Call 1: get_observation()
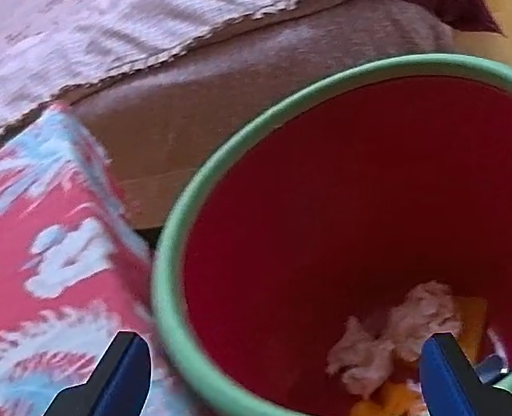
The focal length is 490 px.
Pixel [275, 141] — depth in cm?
about 33cm
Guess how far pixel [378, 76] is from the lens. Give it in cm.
about 31cm
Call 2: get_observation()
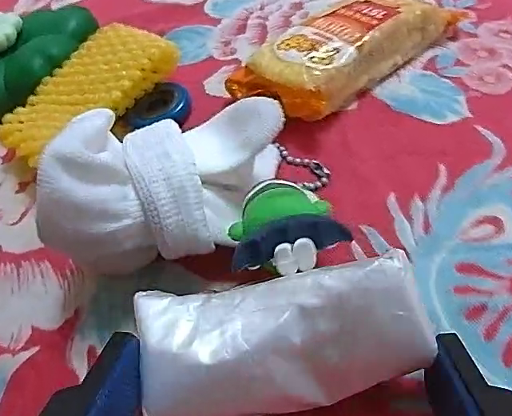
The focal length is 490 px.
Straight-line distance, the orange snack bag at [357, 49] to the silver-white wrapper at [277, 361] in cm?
about 12cm
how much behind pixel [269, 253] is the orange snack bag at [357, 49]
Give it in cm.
about 5cm
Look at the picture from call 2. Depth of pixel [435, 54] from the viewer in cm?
about 20cm
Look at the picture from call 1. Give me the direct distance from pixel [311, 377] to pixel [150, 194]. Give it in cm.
about 52cm
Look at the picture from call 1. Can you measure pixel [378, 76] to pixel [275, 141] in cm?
about 8cm
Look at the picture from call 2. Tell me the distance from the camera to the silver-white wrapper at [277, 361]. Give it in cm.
about 10cm
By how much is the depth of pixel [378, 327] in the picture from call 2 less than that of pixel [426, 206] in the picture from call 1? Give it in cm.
27cm
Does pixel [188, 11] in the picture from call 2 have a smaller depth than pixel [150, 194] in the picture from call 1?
yes
